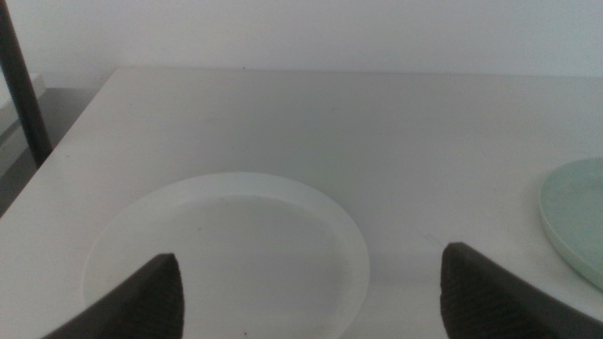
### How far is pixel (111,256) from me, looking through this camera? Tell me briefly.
Pixel (111,256) sits 31.4 centimeters from the camera.

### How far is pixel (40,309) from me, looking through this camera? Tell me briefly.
Pixel (40,309) sits 27.8 centimeters from the camera.

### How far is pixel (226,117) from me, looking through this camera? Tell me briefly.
Pixel (226,117) sits 51.4 centimeters from the camera.

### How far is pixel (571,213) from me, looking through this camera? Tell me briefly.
Pixel (571,213) sits 38.6 centimeters from the camera.

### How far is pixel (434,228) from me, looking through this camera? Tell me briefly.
Pixel (434,228) sits 36.2 centimeters from the camera.

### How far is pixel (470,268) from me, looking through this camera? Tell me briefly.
Pixel (470,268) sits 10.0 centimeters from the camera.

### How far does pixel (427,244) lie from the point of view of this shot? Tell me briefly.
By my estimate, pixel (427,244) is 34.5 centimeters from the camera.

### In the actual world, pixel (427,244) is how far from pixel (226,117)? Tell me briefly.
As the crow flies, pixel (427,244) to pixel (226,117) is 28.3 centimeters.

